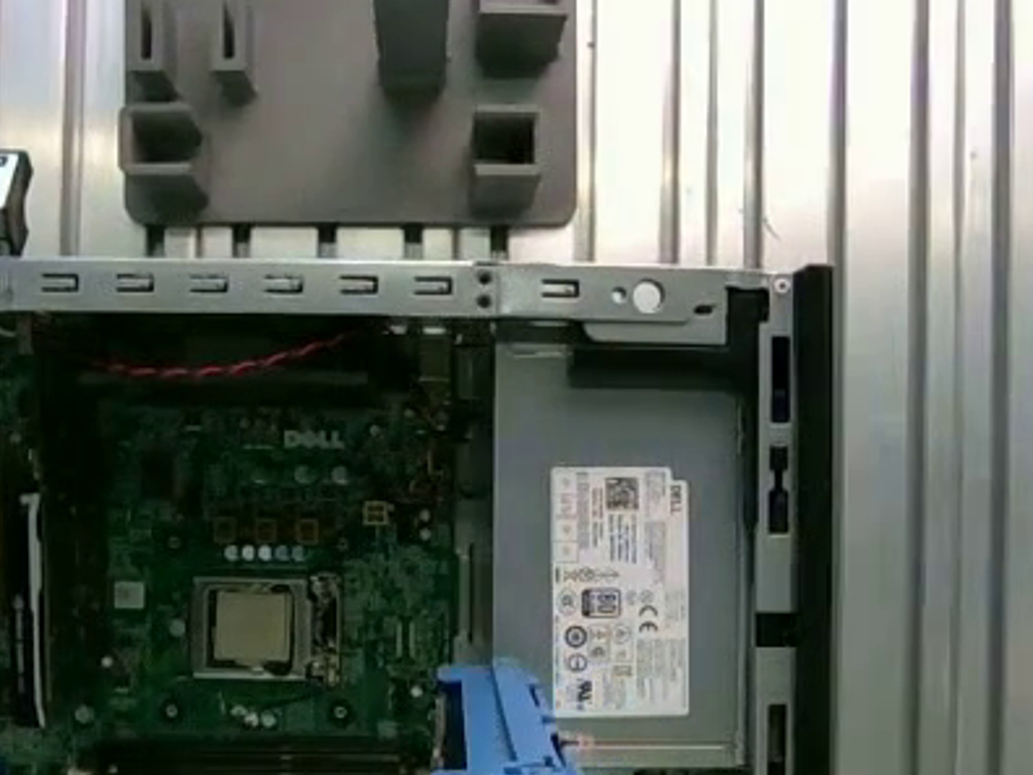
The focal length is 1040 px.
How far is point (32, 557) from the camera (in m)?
0.389
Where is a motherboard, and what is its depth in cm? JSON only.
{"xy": [230, 611], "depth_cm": 45.2}
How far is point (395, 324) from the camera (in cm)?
33.0
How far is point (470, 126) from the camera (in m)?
0.476
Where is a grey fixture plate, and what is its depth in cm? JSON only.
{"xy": [350, 37], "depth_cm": 47.3}
